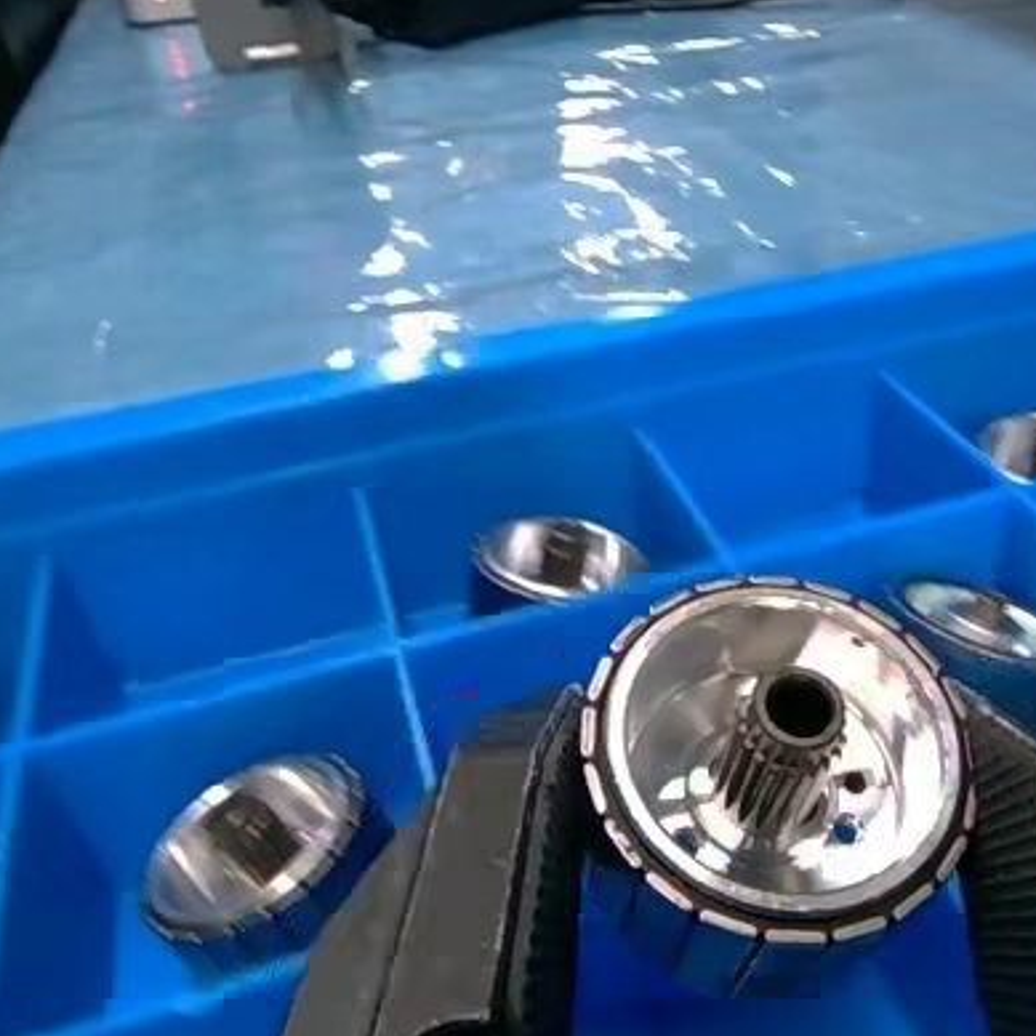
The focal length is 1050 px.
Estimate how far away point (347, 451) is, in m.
0.181
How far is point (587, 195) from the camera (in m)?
0.431
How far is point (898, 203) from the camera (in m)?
0.404
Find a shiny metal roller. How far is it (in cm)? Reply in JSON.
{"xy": [771, 741], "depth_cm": 8.5}
